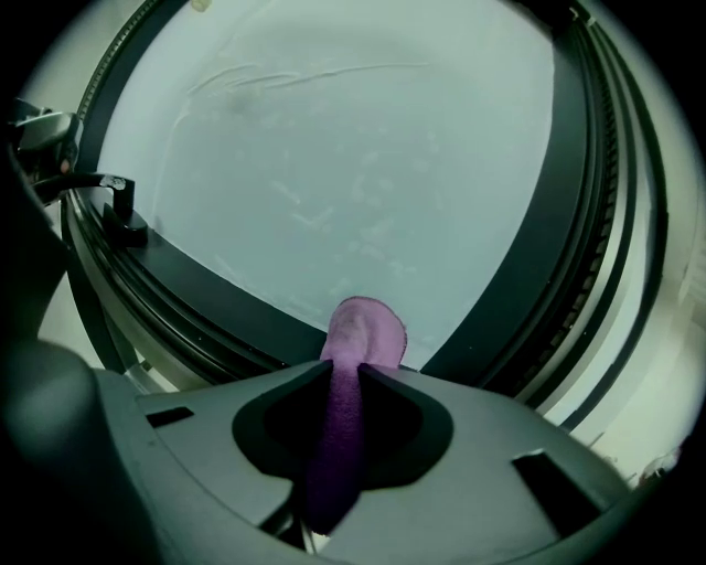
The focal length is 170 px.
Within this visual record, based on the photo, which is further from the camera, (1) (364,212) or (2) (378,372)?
(1) (364,212)

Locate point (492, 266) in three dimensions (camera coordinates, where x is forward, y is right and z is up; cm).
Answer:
(13.4, 13.5, 1.4)

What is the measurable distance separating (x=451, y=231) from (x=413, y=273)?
1.94 inches

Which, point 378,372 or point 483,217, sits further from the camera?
point 483,217

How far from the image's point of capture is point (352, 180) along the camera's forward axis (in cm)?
11.8

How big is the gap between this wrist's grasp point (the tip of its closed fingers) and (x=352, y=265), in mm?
74

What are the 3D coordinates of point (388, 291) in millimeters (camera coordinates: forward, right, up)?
(147, 31, -10)

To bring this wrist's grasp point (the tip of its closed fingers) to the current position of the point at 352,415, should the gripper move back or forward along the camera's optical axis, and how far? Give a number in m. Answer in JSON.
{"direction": "back", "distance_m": 0.020}

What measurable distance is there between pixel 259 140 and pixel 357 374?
199mm

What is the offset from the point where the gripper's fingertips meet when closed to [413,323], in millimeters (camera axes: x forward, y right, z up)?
(50, 66, 10)

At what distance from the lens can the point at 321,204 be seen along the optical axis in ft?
0.410

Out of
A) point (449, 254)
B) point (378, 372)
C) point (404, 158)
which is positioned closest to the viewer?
point (378, 372)

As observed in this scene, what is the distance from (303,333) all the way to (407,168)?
175mm

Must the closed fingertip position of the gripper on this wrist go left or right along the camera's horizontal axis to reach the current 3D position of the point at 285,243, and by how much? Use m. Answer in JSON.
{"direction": "left", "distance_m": 0.052}

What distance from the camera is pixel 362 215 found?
0.127m

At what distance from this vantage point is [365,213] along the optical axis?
126 mm

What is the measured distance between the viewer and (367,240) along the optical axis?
13.3cm

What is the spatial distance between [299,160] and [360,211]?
65 millimetres

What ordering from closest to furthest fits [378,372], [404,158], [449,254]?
[378,372]
[404,158]
[449,254]

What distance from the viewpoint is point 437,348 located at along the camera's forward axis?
166 mm

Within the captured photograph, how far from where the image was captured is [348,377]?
0.320 ft

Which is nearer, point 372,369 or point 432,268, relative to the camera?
point 372,369

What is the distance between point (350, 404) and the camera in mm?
90

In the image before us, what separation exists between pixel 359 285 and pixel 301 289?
0.053m

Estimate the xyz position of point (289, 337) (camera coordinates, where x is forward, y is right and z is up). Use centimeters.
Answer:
(15.6, -6.4, -5.7)

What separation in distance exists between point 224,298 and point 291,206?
0.119 meters

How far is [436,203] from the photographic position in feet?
0.395
